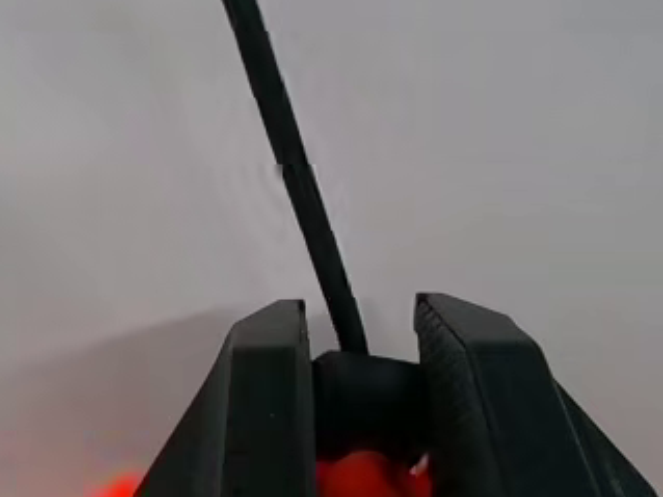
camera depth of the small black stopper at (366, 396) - 8.9 centimetres.
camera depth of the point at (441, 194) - 11.5 centimetres.
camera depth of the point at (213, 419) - 7.2 centimetres.
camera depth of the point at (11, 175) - 11.2 centimetres.
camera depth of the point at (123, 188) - 11.3 centimetres.
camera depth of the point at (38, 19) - 11.9 centimetres.
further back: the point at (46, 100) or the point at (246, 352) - The point at (46, 100).
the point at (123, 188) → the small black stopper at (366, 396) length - 4.7 centimetres.
